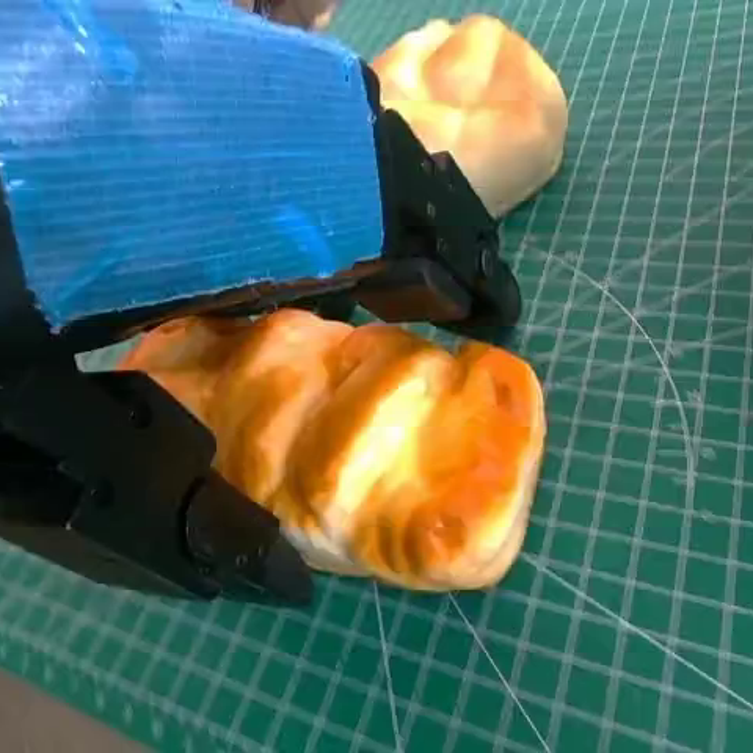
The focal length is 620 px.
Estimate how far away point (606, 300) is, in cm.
17.9
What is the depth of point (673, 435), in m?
0.150
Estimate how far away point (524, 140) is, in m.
0.189
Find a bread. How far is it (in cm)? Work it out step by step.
Pixel: (477, 94)
Endpoints: (413, 32), (554, 173)
Span in pixels = sqrt((554 - 413)^2 + (173 - 32)^2) = 199 px
Actual span ≈ 6.6 cm
Depth = focal length * actual span / span in pixels = 620 * 6.6 / 199 = 20.6 cm
